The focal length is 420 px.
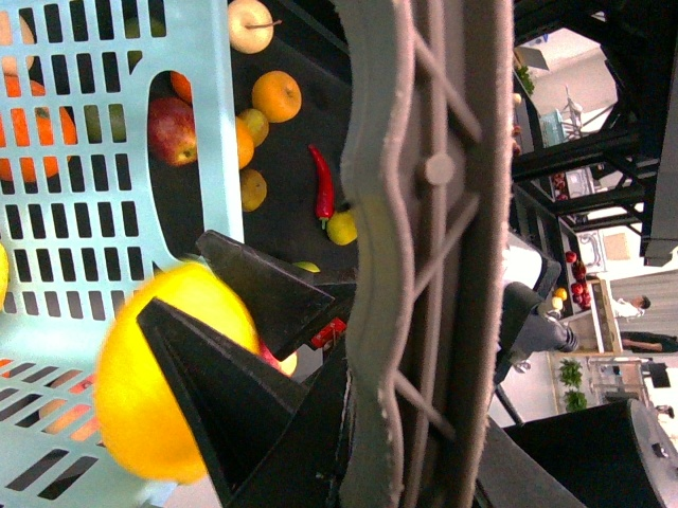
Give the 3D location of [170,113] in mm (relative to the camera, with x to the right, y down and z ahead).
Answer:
(-200, -173, 500)

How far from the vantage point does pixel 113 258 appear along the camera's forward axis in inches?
10.41

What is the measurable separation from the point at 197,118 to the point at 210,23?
0.046 meters

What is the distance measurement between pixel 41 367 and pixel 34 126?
143 mm

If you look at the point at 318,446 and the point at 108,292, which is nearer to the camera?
the point at 318,446

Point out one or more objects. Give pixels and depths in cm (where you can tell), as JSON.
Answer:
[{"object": "lemon", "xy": [148, 381], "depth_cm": 13.4}, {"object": "handle", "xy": [424, 212]}, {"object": "pale stemmed fruit", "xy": [251, 22], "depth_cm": 63.1}, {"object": "red chili", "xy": [324, 183], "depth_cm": 79.4}]

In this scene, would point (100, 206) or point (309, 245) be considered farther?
point (309, 245)

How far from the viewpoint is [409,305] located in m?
0.061

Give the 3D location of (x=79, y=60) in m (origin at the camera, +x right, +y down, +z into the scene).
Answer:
(-0.143, -0.110, 0.232)

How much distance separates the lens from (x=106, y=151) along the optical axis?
0.789 feet

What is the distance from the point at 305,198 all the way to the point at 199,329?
668mm

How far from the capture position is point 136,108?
23.7cm

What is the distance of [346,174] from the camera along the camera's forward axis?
6.5cm

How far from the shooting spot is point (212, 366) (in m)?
0.102

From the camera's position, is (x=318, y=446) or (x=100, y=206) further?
(x=100, y=206)

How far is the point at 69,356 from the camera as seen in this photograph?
26.3cm

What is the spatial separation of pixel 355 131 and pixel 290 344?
11.8 centimetres

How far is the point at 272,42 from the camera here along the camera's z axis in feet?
2.464
